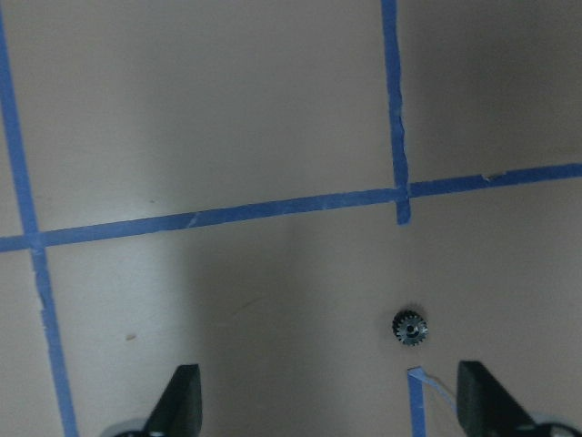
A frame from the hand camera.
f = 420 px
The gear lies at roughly 11.4 inches from the camera.
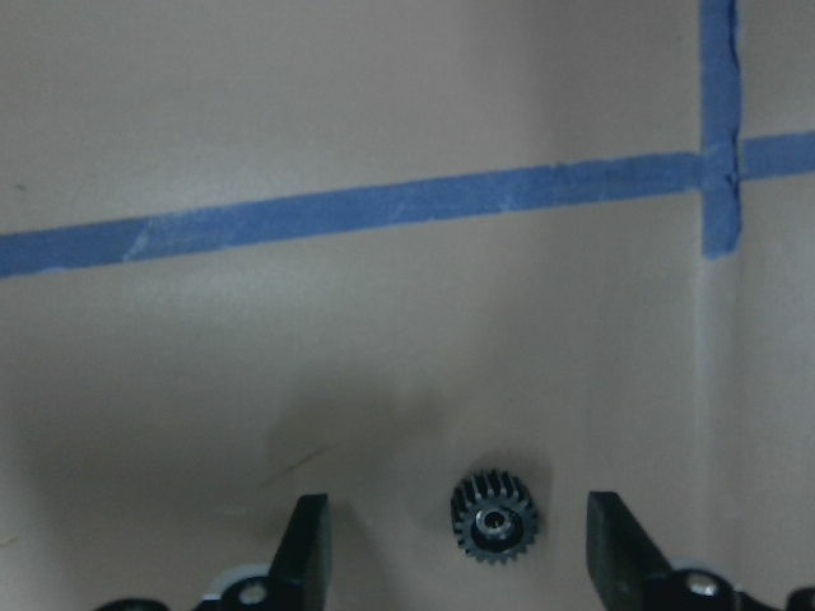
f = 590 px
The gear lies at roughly 6.0 inches from the camera.
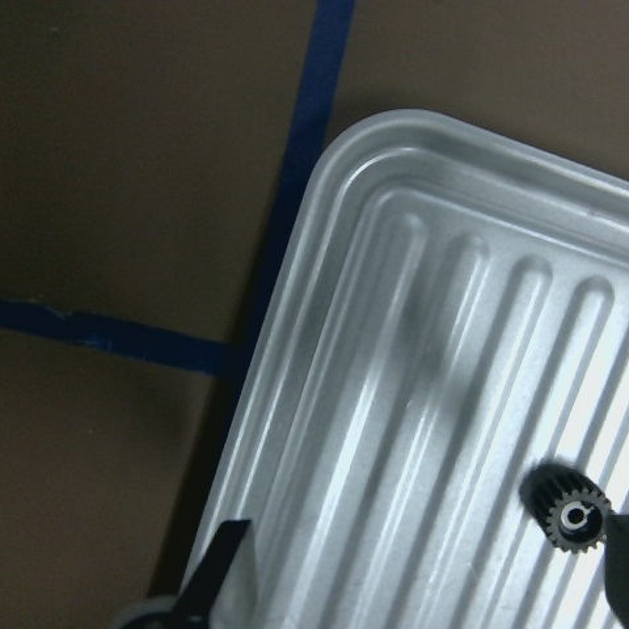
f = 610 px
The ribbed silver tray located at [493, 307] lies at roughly 7.0 inches from the camera.
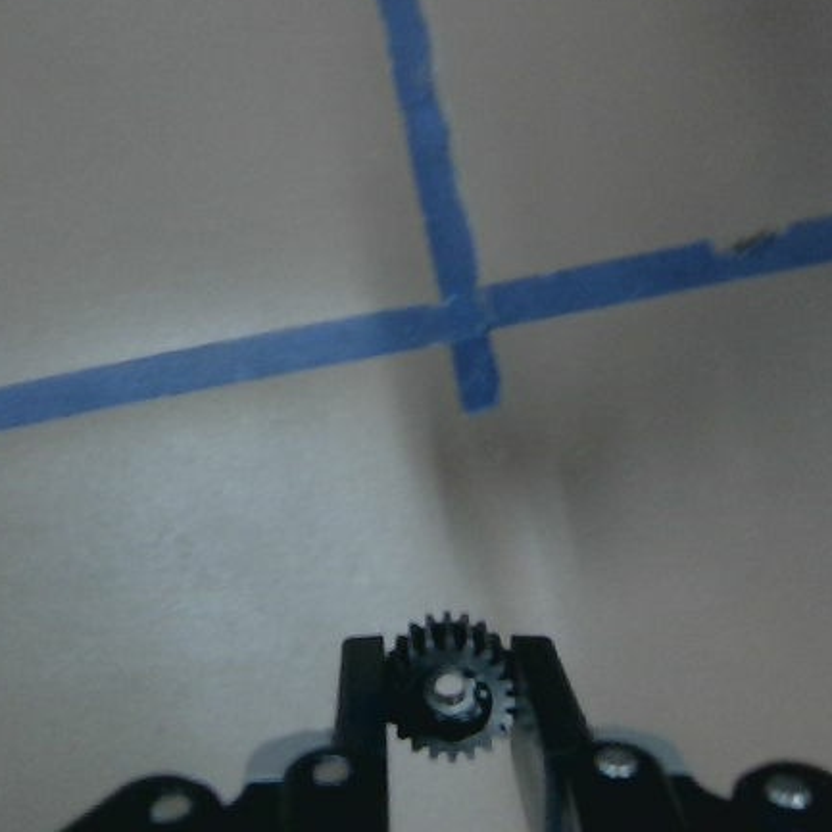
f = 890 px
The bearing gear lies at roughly 5.6 inches from the camera.
